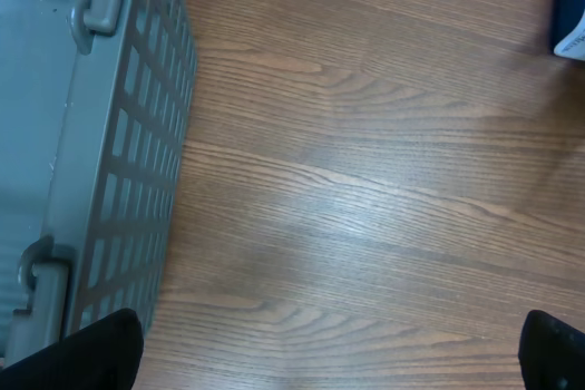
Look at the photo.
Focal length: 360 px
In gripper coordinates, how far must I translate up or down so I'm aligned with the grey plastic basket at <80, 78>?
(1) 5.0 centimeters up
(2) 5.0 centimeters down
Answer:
1
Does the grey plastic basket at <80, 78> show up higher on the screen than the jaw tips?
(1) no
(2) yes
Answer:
2
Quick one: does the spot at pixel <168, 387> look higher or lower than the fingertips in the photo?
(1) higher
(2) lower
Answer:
2
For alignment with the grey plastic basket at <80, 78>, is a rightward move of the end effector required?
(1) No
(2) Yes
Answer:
1
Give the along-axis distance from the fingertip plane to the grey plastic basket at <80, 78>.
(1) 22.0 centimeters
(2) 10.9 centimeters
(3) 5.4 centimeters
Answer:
2
